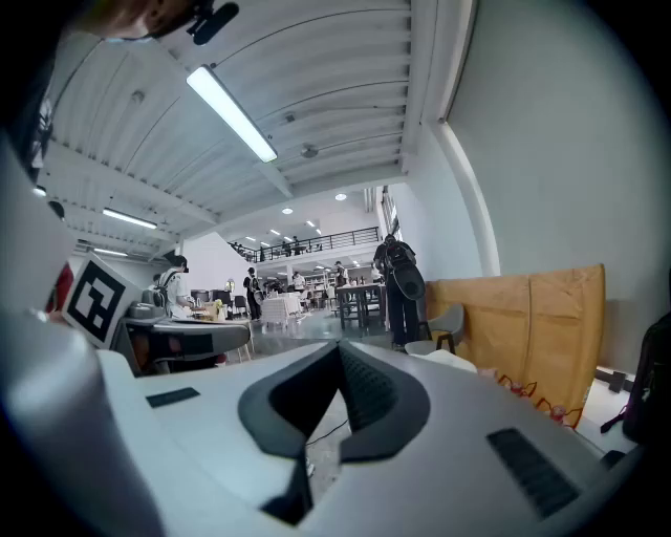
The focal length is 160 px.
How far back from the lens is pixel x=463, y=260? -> 1175 mm.
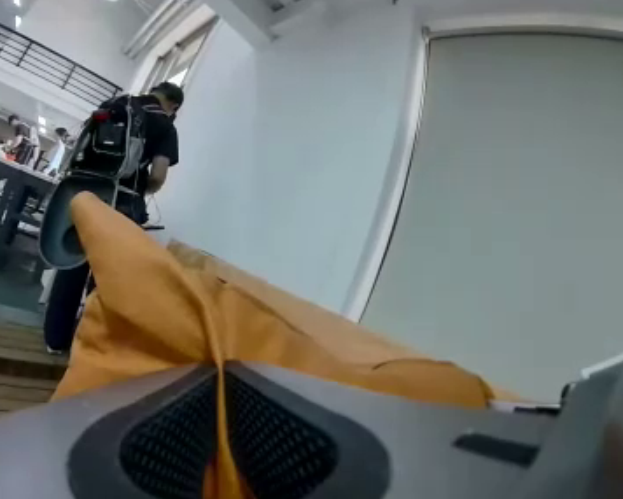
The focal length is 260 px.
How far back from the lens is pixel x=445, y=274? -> 1026 mm.
